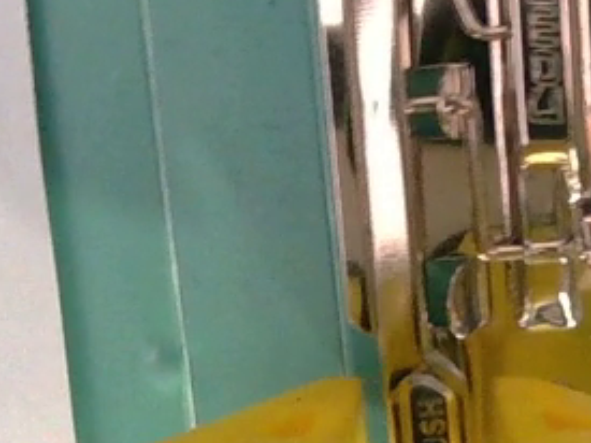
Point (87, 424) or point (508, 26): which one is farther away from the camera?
Point (87, 424).
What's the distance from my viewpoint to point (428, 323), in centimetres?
Roughly 9.5 centimetres.
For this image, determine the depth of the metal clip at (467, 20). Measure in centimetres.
Roughly 8.7 centimetres.
